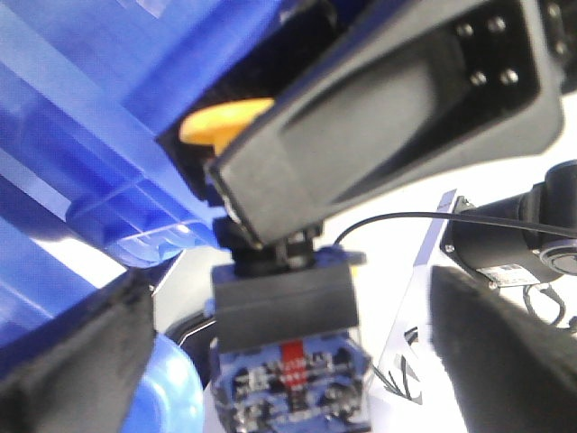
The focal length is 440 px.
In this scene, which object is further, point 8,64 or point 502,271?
point 502,271

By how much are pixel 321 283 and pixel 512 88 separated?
60mm

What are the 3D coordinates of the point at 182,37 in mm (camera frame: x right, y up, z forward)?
(-88, 131, 366)

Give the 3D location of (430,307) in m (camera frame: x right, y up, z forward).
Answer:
(0.035, -0.027, 0.109)

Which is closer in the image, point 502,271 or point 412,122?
point 412,122

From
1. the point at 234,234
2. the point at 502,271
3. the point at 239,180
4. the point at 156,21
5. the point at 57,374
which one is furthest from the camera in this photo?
the point at 502,271

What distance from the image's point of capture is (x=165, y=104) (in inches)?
13.55

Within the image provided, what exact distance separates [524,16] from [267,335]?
8.5 centimetres

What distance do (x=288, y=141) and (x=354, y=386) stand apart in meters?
0.065

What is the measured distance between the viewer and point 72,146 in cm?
18.9

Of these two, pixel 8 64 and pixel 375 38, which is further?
pixel 8 64

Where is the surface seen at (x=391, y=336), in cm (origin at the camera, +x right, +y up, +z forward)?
(12.8, -17.5, 55.7)

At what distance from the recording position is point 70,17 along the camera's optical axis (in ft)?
1.024

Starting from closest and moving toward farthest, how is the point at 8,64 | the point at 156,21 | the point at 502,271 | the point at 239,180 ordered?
the point at 239,180, the point at 8,64, the point at 156,21, the point at 502,271

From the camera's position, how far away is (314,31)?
12.9 cm

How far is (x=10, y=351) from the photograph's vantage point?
0.225ft

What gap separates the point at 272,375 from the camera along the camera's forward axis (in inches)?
4.09

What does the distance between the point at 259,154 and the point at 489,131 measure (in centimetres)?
4.9

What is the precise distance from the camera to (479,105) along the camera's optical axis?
0.098 m

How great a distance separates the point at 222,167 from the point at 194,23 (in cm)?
32.8

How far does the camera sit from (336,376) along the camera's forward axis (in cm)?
10.8

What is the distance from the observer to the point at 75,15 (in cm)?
31.4

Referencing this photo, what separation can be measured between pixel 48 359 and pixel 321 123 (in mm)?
61
